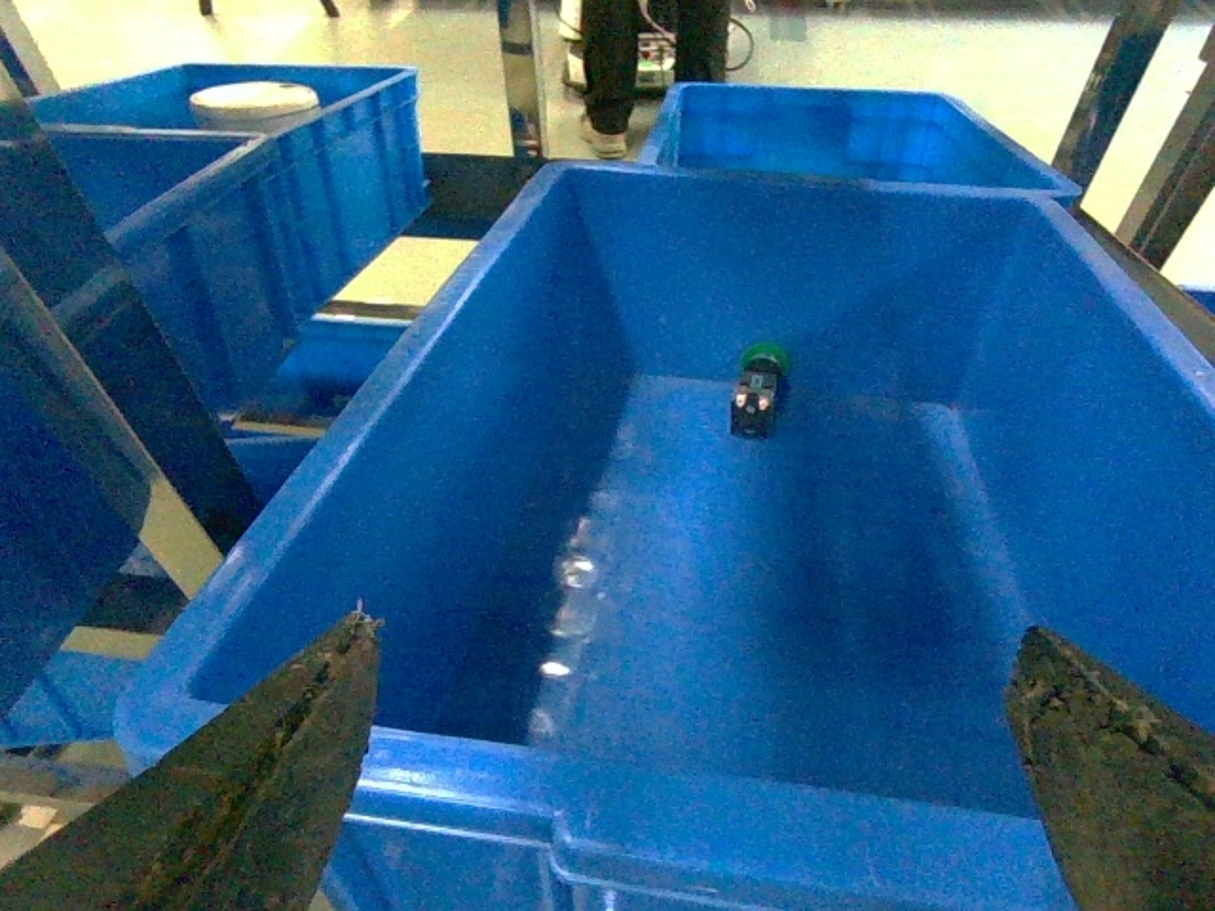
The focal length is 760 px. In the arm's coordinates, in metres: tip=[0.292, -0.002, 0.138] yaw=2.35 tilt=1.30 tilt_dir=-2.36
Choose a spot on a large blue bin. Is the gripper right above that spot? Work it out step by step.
Large blue bin: at (798, 836)
Where the gripper would land: (666, 852)
Error right in the picture ≈ 0.029 m
Error up in the picture ≈ 0.004 m
Picture right, in the arm's axes = (cos(yaw), sin(yaw)) = (cos(2.35), sin(2.35)) = (-0.703, 0.711)
Picture up, in the arm's axes = (-sin(yaw), cos(yaw)) = (-0.711, -0.703)
Move = error right * picture right + error up * picture up = 0.029 * (-0.703, 0.711) + 0.004 * (-0.711, -0.703) = (-0.023, 0.018) m
Goal = tip + move = (0.292, -0.002) + (-0.023, 0.018) = (0.269, 0.016) m
Length of the move = sqrt((-0.023)^2 + 0.018^2) = 0.029 m
Lined up (within 0.02 m)? 0.029 >= 0.02, so no
